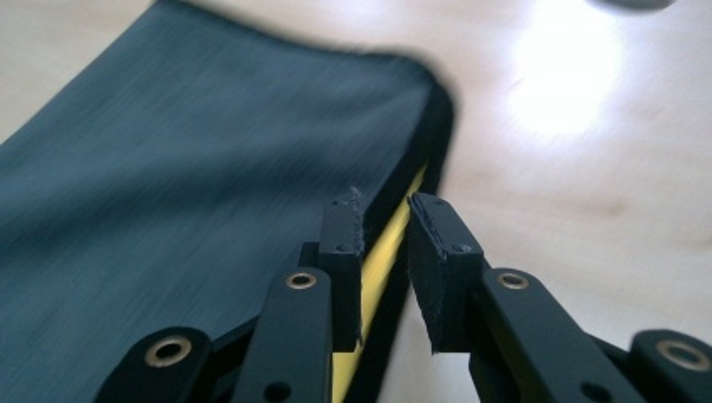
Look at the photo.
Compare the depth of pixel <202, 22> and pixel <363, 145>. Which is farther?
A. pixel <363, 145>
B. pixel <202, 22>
B.
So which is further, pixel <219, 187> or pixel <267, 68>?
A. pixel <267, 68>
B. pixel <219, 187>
A.
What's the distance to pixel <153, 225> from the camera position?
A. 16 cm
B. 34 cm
A.
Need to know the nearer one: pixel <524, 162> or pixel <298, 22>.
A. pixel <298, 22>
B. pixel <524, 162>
B.
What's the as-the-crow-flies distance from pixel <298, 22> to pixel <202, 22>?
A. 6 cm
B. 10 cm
A.
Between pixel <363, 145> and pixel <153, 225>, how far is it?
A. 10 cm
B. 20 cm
A.
